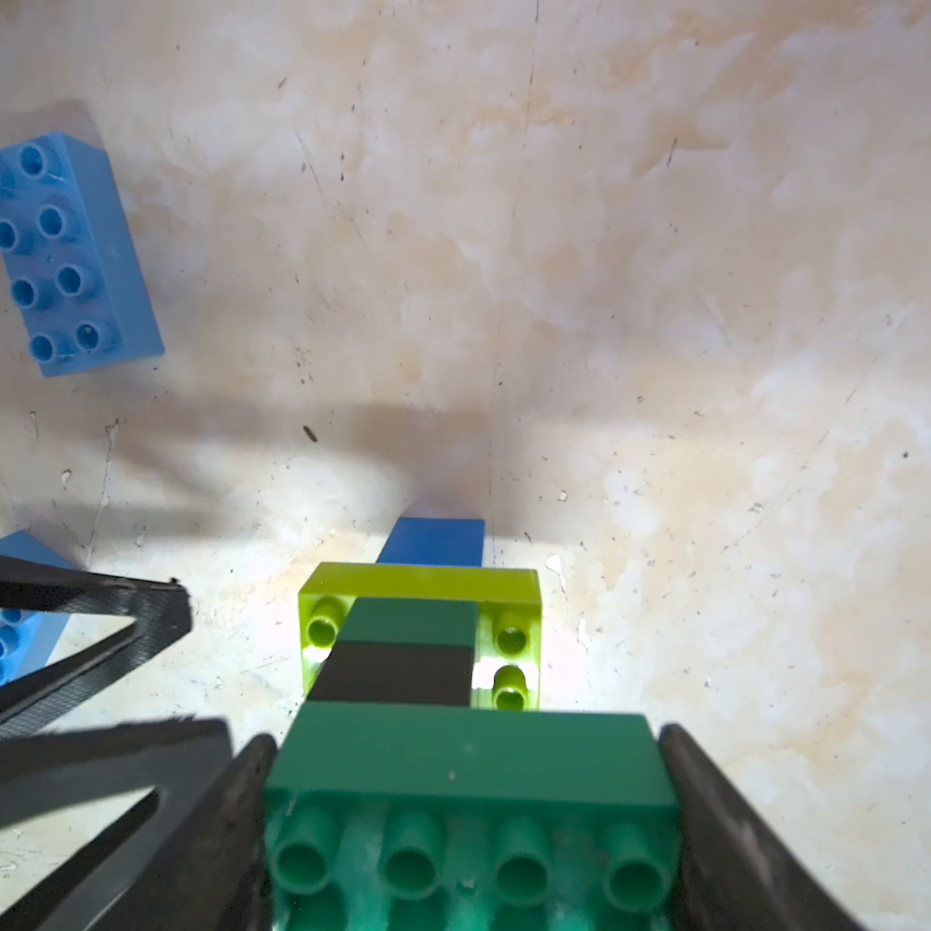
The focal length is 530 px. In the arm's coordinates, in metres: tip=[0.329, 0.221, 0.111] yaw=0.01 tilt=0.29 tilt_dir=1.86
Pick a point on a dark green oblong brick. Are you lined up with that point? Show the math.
Dark green oblong brick: pixel (468, 765)
Spot straight below the gripper: (465, 762)
Offset right in the picture ~ 0.001 m
Offset up in the picture ~ 0.007 m
Picture right, in the arm's axes = (cos(yaw), sin(yaw)) = (cos(0.01), sin(0.01)) = (1.000, 0.010)
Picture up, in the arm's axes = (-sin(yaw), cos(yaw)) = (-0.010, 1.000)
Move = offset right * picture right + offset up * picture up = 0.001 * (1.000, 0.010) + 0.007 * (-0.010, 1.000) = (0.001, 0.007) m
Target = tip + move = (0.329, 0.221) + (0.001, 0.007) = (0.330, 0.228) m
Distance to move = sqrt(0.001**2 + 0.007**2) = 0.007 m
Lined up (within 0.02 m)? 0.007 < 0.02, so yes
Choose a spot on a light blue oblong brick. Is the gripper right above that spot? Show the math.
Light blue oblong brick: pixel (63, 255)
Spot straight below the gripper: (465, 762)
Offset right in the picture ~ -0.132 m
Offset up in the picture ~ 0.093 m
Picture right, in the arm's axes = (cos(yaw), sin(yaw)) = (cos(0.01), sin(0.01)) = (1.000, 0.010)
Picture up, in the arm's axes = (-sin(yaw), cos(yaw)) = (-0.010, 1.000)
Move = offset right * picture right + offset up * picture up = -0.132 * (1.000, 0.010) + 0.093 * (-0.010, 1.000) = (-0.133, 0.092) m
Target = tip + move = (0.329, 0.221) + (-0.133, 0.092) = (0.196, 0.313) m
Distance to move = sqrt((-0.133)**2 + 0.092**2) = 0.162 m
Lined up (within 0.02 m)? 0.162 >= 0.02, so no
